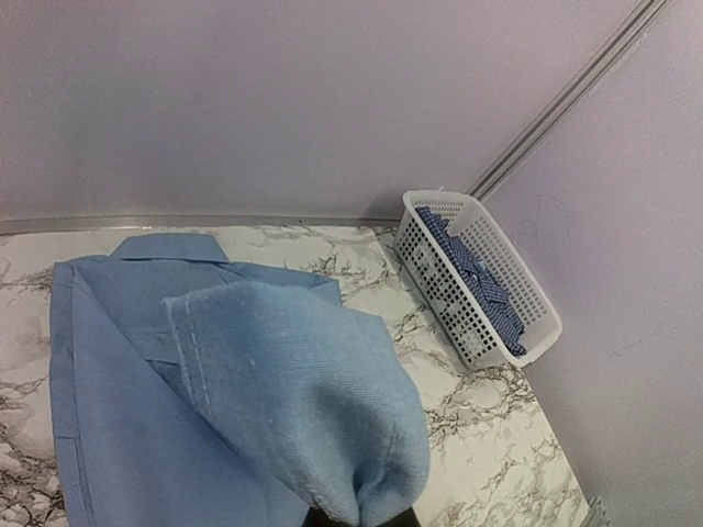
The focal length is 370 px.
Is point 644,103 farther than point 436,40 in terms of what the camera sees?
Yes

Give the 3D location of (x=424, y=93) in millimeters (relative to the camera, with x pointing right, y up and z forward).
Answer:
(96, 258, 492)

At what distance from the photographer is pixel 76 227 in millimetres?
380

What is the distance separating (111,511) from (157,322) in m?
0.206

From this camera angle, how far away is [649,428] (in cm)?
51.0

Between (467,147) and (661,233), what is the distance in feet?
1.315

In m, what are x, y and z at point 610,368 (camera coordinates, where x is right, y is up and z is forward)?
(0.485, -0.188, 0.584)

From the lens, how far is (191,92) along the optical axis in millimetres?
343

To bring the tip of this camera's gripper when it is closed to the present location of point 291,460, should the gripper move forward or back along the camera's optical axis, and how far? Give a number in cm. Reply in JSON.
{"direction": "back", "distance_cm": 2.5}

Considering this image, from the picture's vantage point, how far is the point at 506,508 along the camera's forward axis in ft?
1.496

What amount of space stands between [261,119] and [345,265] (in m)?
0.268

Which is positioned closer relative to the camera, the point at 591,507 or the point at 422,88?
the point at 422,88

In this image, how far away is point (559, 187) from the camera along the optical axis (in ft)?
2.156

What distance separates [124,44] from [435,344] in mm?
590

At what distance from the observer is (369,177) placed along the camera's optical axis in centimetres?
61.4

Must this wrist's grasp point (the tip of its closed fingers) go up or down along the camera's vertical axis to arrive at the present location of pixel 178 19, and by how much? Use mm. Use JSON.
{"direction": "up", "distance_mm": 291}

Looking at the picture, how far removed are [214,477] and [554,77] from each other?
31.15 inches

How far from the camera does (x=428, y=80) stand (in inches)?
18.54

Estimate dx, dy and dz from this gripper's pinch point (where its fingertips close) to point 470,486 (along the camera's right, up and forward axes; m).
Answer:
(0.160, -0.257, 0.360)

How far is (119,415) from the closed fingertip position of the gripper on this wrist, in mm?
314

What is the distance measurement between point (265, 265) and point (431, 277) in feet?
0.893

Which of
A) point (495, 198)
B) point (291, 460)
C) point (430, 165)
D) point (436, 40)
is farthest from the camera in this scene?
point (495, 198)

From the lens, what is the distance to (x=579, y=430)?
626 millimetres

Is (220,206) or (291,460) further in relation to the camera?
(220,206)

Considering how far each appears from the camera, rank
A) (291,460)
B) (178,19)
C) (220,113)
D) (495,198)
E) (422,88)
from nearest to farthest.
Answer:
(291,460)
(178,19)
(220,113)
(422,88)
(495,198)

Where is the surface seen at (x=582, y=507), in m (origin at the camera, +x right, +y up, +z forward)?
(0.437, -0.461, 0.528)

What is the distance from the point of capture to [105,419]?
279 mm
